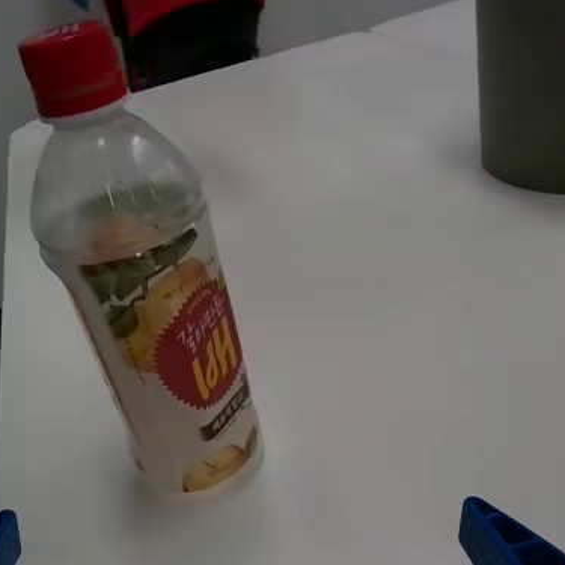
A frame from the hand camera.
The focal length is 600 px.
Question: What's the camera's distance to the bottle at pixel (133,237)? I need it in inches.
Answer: 7.9 in

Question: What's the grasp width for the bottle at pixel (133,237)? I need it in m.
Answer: 0.058 m

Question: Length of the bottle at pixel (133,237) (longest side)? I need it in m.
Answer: 0.196 m

